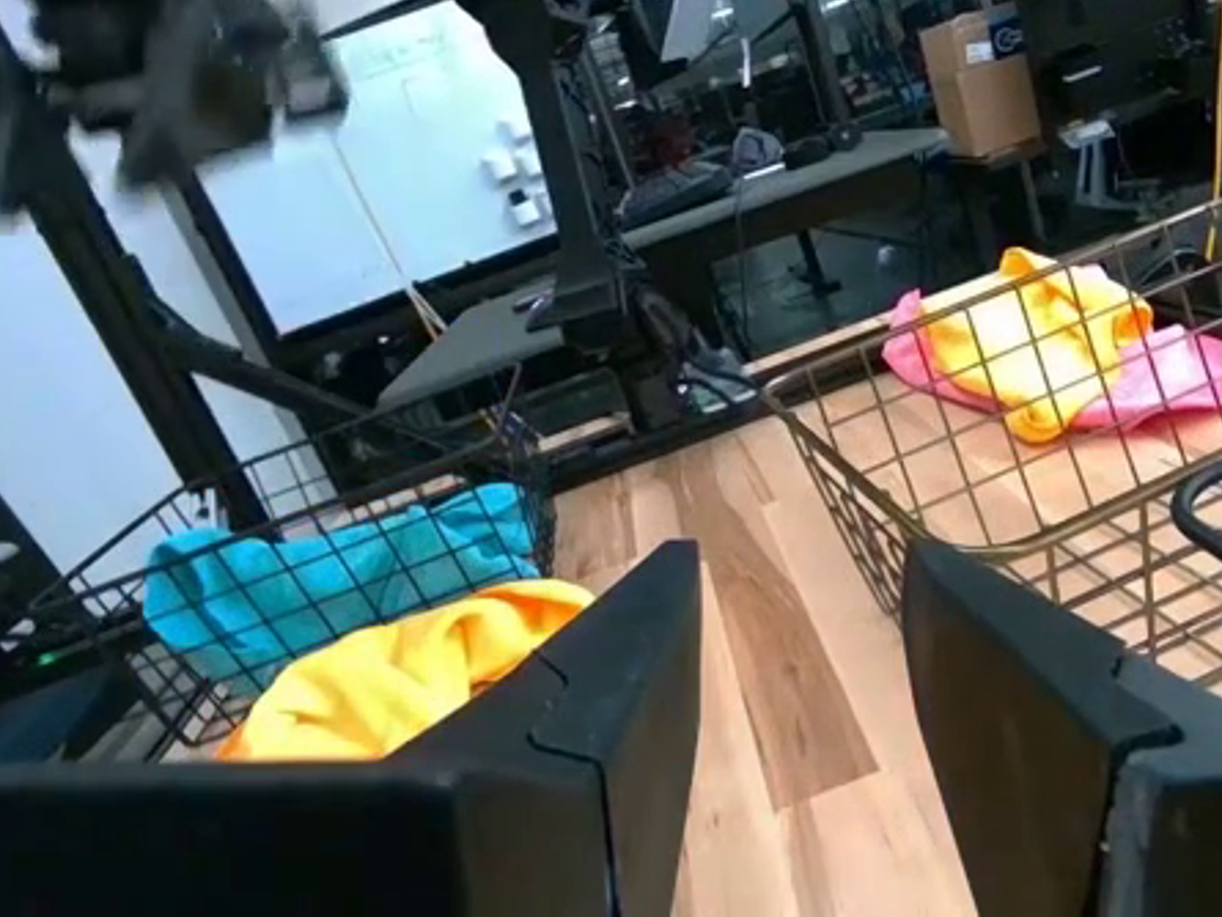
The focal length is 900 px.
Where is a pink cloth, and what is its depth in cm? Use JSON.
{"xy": [1204, 372], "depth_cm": 54.9}
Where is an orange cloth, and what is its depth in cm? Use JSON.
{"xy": [363, 695], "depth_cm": 46.3}
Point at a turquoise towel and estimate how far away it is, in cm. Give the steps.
Location: (254, 599)
Opposite edges: (148, 624), (534, 565)
Apparent size = sqrt((534 - 148)**2 + (624 - 565)**2) = 390 px
Physical size ~ 21.9 cm
Distance from the camera = focal length * physical size / apparent size = 900 * 21.9 / 390 = 50.5 cm
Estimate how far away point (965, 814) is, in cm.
8.7
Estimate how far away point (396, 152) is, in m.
3.43
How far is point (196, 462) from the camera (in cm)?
70.3
